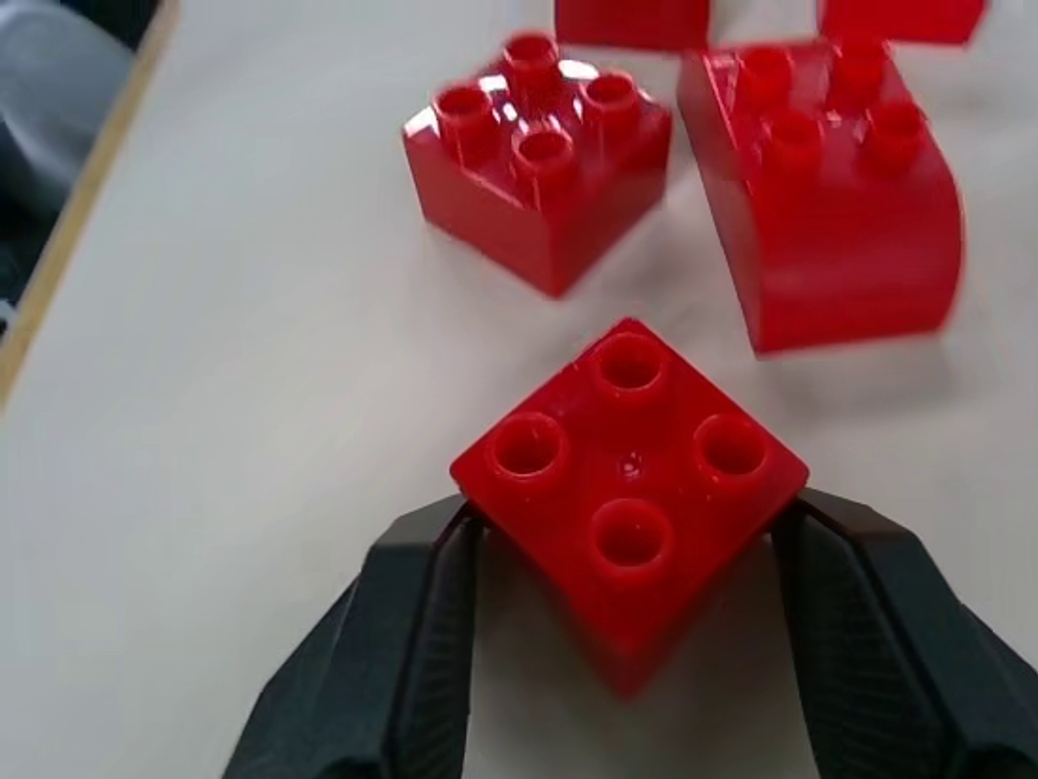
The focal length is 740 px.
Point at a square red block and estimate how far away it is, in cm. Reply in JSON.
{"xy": [830, 183], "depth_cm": 10.8}
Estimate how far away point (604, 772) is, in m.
0.09
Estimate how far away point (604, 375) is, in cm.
9.6
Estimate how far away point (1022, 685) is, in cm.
6.2
